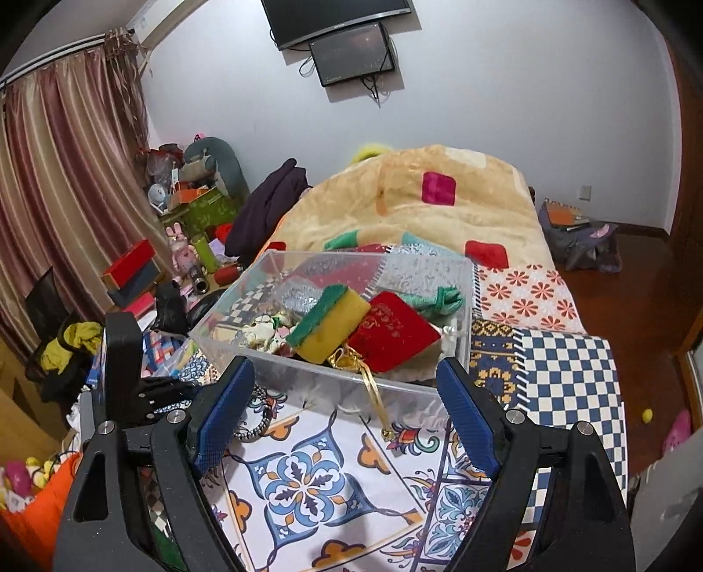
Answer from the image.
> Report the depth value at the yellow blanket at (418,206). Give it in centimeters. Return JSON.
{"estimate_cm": 61.4}
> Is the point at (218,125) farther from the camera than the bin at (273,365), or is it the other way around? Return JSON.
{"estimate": "point at (218,125)"}
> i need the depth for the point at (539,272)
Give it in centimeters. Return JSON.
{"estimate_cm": 37.9}
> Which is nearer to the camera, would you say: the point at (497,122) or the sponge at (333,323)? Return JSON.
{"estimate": "sponge at (333,323)"}
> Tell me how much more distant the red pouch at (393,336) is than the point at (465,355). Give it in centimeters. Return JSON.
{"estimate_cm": 2.8}
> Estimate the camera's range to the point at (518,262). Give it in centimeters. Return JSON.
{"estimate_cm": 42.6}
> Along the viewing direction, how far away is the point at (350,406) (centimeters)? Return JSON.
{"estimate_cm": 21.8}
